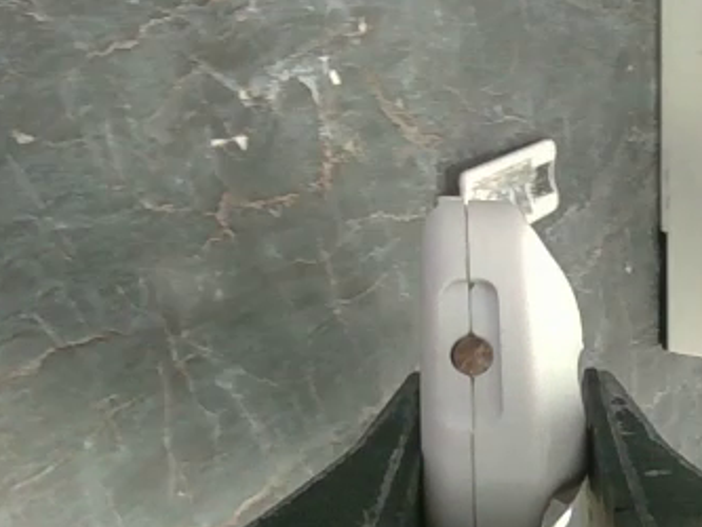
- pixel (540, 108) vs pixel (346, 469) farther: pixel (540, 108)
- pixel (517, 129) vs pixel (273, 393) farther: pixel (517, 129)
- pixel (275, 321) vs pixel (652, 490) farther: pixel (275, 321)
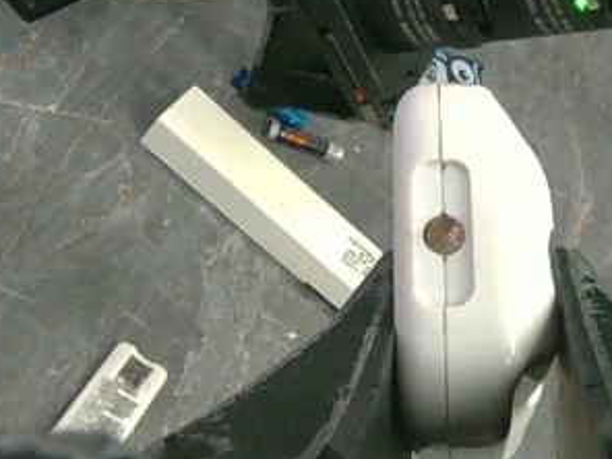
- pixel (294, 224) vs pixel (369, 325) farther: pixel (294, 224)
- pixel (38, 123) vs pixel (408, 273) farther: pixel (38, 123)
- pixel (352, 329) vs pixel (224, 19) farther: pixel (224, 19)
